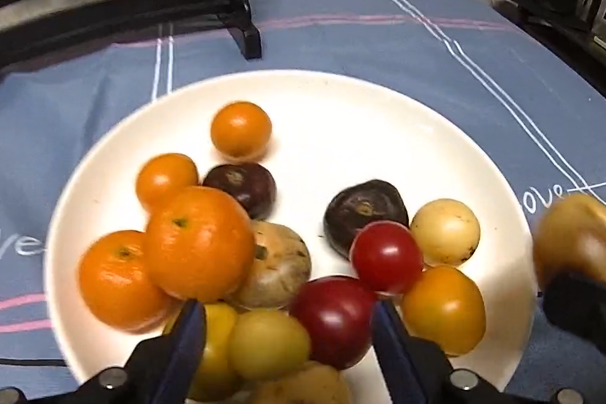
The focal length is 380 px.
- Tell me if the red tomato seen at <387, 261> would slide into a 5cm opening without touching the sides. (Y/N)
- Y
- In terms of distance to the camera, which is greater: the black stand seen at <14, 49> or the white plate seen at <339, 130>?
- the black stand
